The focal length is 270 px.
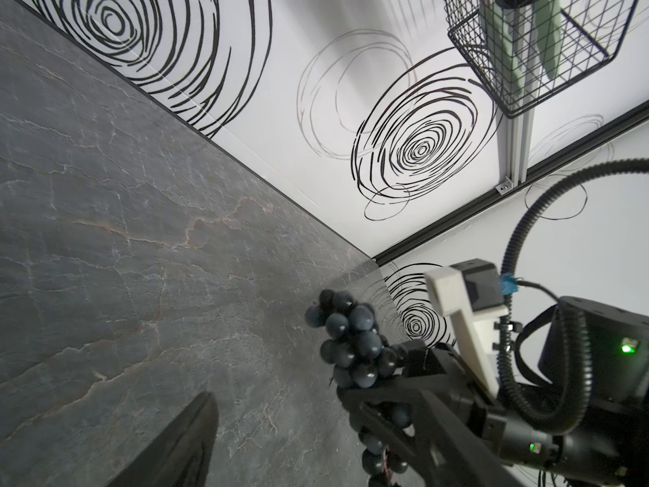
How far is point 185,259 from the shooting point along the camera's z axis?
22.7 centimetres

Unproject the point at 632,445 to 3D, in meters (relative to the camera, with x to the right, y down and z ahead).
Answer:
(0.210, 0.129, 0.189)

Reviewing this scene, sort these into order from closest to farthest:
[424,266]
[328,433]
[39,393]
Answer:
[39,393], [328,433], [424,266]

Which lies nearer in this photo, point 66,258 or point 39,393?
point 39,393

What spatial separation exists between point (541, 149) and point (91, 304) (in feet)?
2.900

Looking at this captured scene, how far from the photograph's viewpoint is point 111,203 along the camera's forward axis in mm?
195

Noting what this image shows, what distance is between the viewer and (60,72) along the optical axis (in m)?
0.212

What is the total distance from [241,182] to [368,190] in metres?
0.323

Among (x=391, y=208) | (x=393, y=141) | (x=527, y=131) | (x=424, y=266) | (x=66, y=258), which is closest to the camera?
(x=66, y=258)

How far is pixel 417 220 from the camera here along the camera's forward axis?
783 millimetres

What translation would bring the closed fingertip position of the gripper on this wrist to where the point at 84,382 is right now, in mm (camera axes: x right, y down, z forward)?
(-120, 14, 42)

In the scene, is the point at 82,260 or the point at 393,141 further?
the point at 393,141

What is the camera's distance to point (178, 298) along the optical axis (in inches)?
8.04

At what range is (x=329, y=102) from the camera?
420 mm

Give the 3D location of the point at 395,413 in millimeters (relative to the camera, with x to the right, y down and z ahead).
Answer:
(53, 120, 206)

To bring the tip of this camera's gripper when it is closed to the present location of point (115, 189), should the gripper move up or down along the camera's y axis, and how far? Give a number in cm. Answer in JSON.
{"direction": "up", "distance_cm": 9.1}

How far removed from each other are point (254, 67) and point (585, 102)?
0.685 meters

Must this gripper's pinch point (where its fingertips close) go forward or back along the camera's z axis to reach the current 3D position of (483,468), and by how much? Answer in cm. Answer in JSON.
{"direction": "back", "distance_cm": 3.2}

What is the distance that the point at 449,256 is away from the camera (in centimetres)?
79.2

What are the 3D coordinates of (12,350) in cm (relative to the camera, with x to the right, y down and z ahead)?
(-14.3, 4.6, 12.0)

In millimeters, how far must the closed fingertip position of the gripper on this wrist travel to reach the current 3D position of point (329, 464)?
217

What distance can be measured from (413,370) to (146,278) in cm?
23.0

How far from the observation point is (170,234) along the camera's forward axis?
226 millimetres

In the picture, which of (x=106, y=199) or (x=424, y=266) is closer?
(x=106, y=199)

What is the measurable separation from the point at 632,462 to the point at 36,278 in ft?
1.264

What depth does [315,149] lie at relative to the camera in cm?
47.9

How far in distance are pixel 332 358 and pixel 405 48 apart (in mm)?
405
